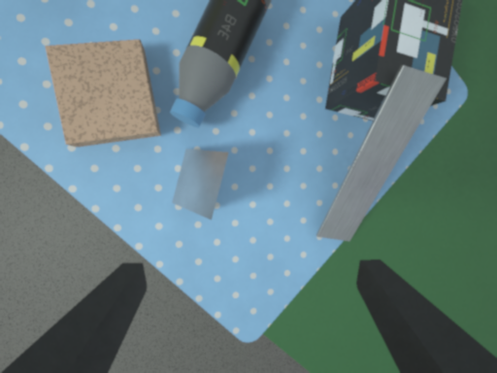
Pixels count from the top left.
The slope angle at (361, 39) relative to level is 90 degrees.
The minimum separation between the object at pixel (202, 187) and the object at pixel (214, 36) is 2 cm.
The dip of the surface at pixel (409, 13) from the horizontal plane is 0 degrees.
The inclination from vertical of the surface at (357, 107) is 0 degrees.
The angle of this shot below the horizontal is 79 degrees.
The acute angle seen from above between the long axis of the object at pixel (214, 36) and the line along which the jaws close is 64 degrees.
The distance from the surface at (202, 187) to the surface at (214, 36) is 13 cm.
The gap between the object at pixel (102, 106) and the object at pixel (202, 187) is 3 cm.
